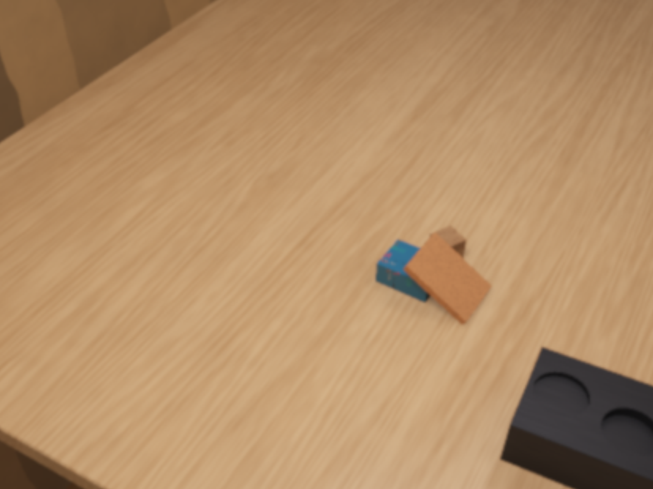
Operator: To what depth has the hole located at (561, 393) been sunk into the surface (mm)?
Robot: ~7 mm
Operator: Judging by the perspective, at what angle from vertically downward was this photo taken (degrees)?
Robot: ~48°
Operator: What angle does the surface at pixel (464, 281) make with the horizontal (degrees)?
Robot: ~30°
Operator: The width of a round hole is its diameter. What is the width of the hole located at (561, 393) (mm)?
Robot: ~53 mm
